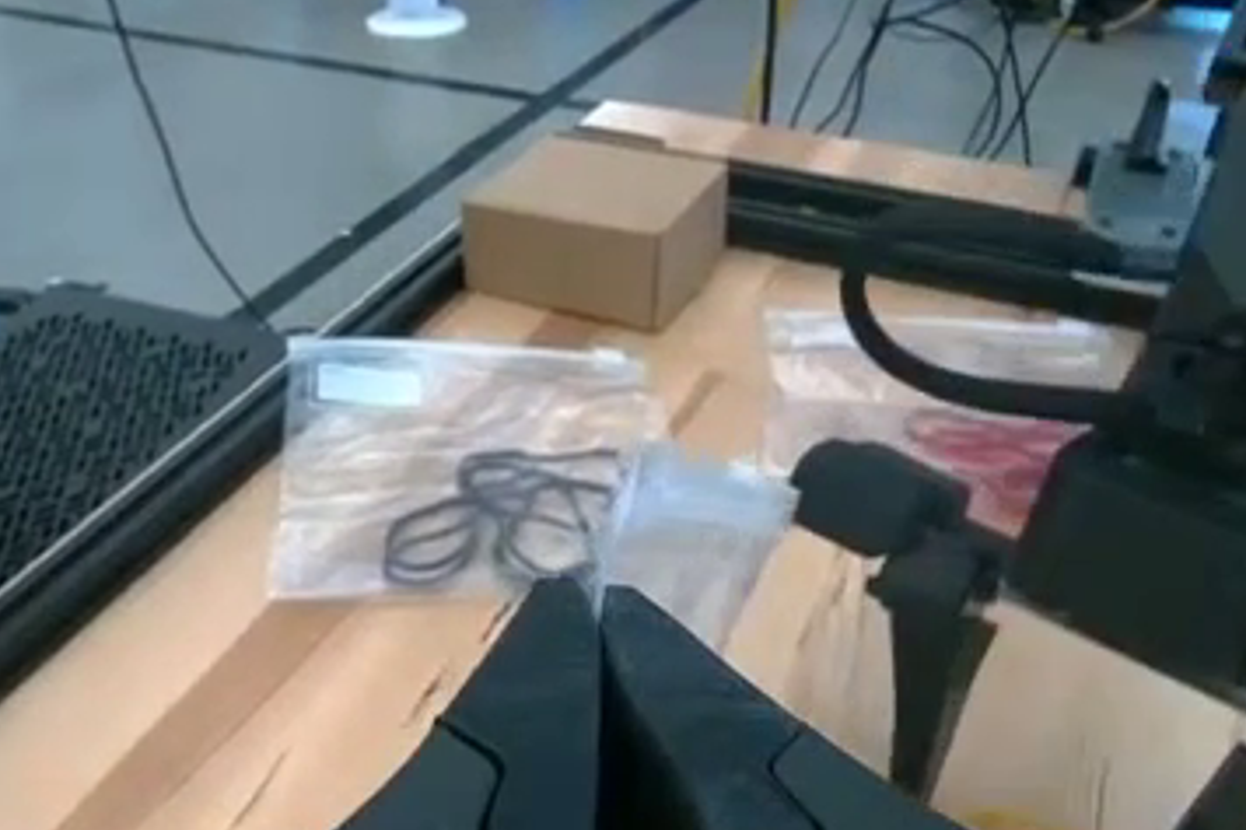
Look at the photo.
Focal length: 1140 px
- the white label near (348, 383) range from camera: 49.5cm
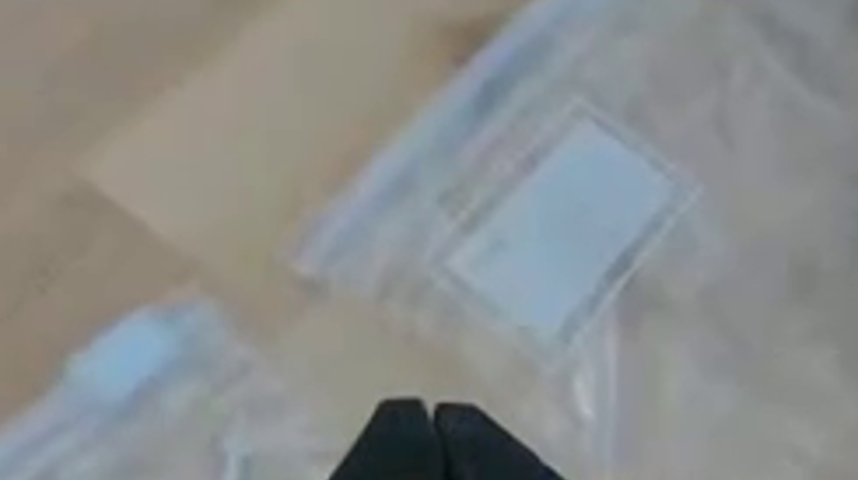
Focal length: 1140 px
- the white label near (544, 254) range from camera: 19.3cm
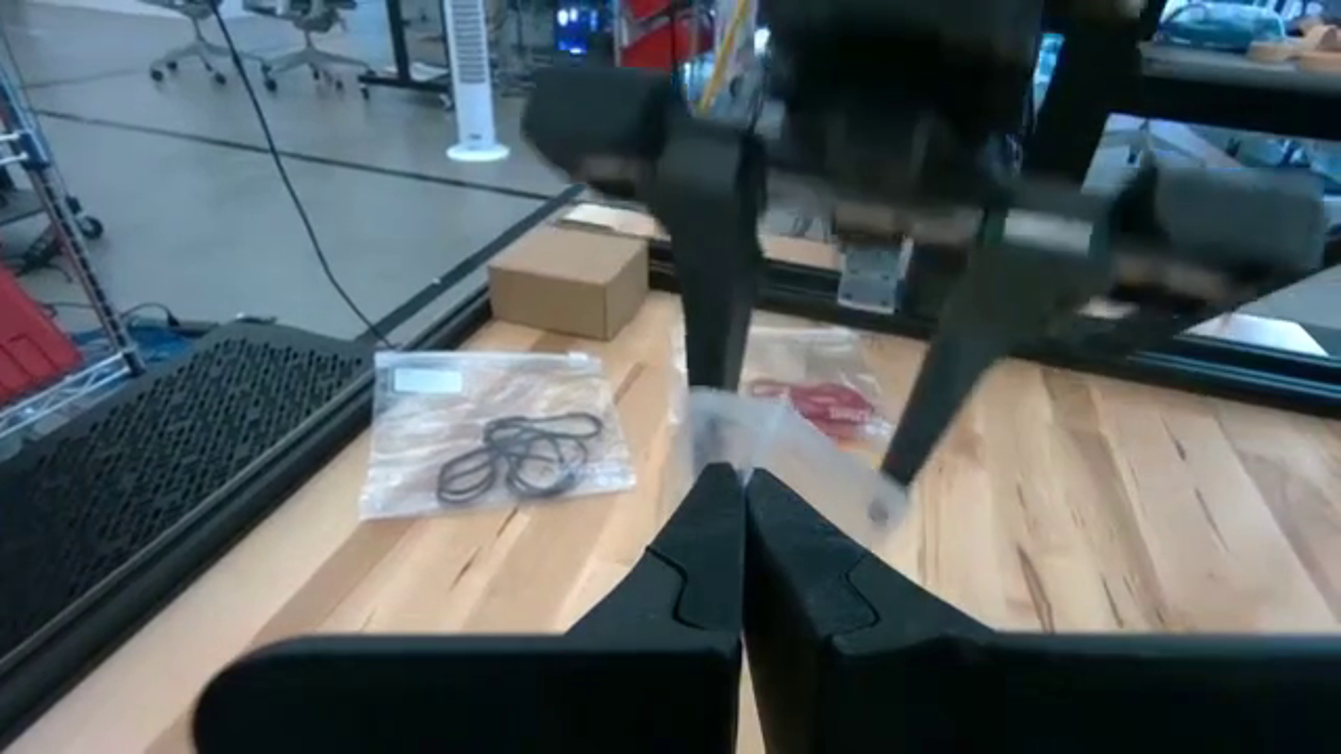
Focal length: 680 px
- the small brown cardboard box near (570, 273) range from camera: 55.7cm
